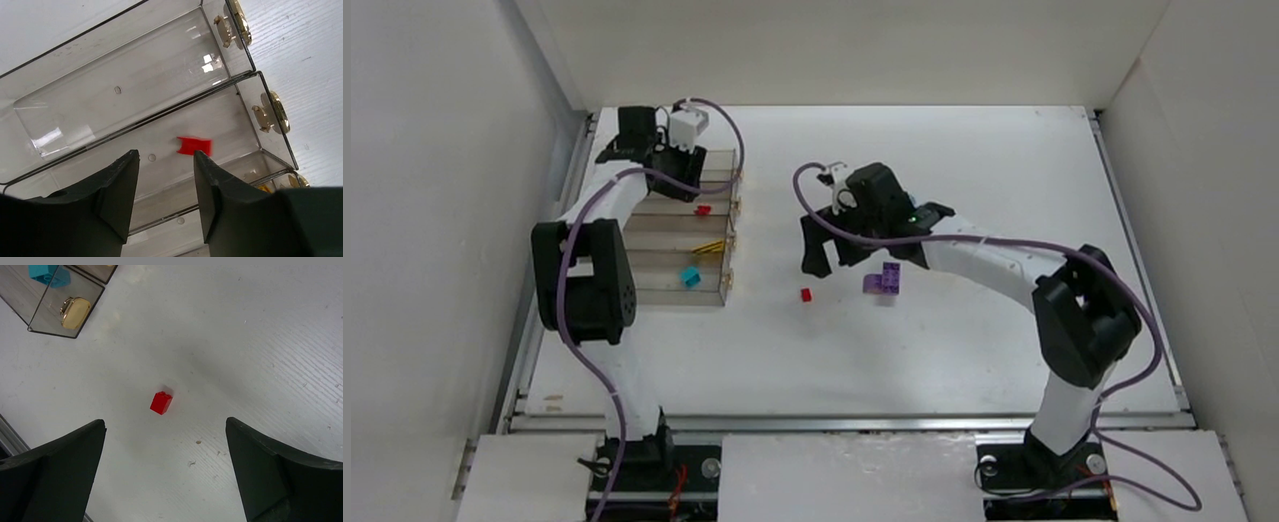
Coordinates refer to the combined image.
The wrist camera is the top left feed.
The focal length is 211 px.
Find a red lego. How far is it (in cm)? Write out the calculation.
Location: (194, 146)
Opposite edges: (180, 145), (211, 147)
Apparent size = √((211 - 180)² + (147 - 145)²) = 31 px
Actual size ≈ 3.2 cm
Depth = focal length · actual size / apparent size = 211 · 3.2 / 31 = 21.8 cm
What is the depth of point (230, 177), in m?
0.094
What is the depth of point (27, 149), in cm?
23.0
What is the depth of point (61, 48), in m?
0.200
